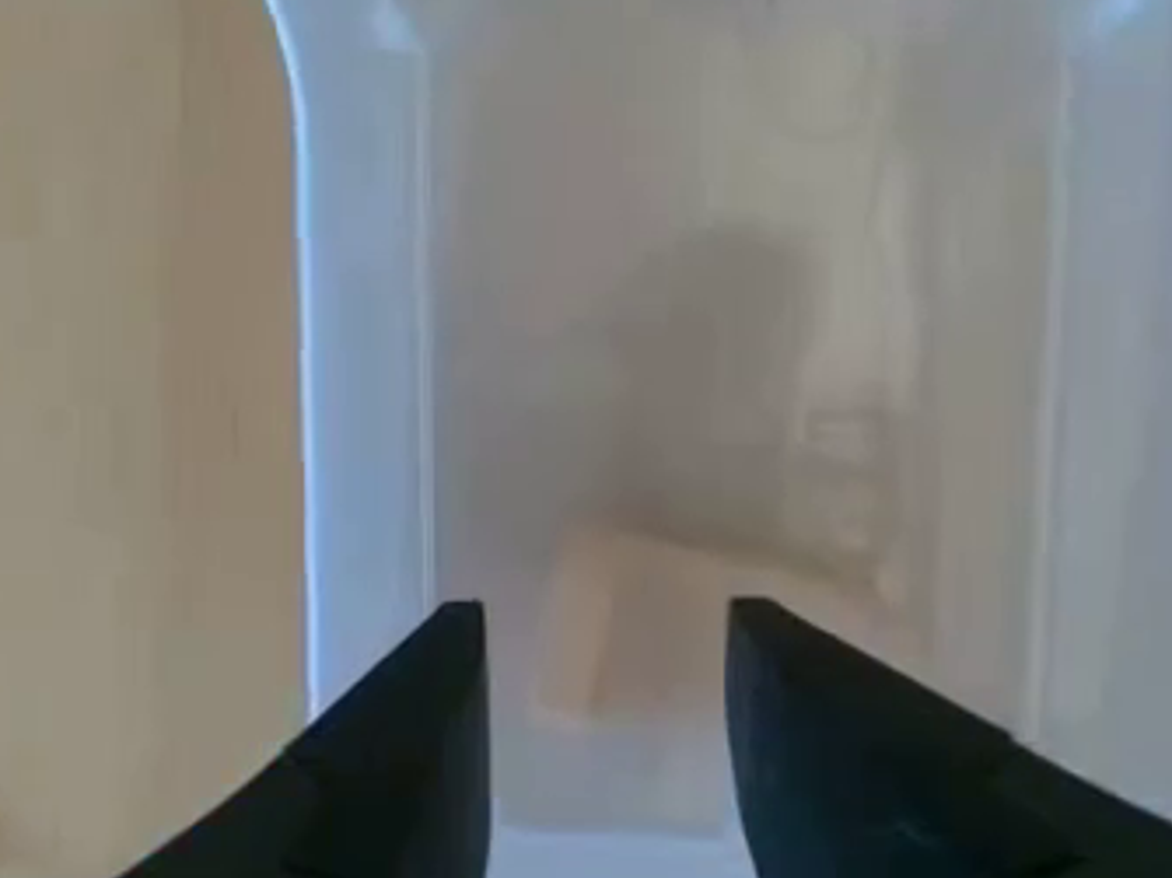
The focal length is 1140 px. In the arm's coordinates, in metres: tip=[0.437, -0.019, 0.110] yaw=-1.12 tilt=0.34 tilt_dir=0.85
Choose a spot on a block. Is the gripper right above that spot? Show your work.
Block: pixel (613, 624)
Spot straight below the gripper: (632, 533)
Gap right in the picture ≈ -0.003 m
Gap up in the picture ≈ -0.018 m
Picture right, in the arm's axes = (cos(yaw), sin(yaw)) = (cos(-1.12), sin(-1.12)) = (0.436, -0.900)
Picture up, in the arm's axes = (-sin(yaw), cos(yaw)) = (0.900, 0.436)
Move = gap right × picture right + gap up × picture up = -0.003 × (0.436, -0.900) + (-0.018) × (0.900, 0.436) = (-0.018, -0.005) m
New position = tip + move = (0.437, -0.019) + (-0.018, -0.005) = (0.419, -0.024) m
Distance to move = √((-0.018)² + (-0.005)²) = 0.019 m
Lined up (within 0.02 m)? 0.019 < 0.02, so yes
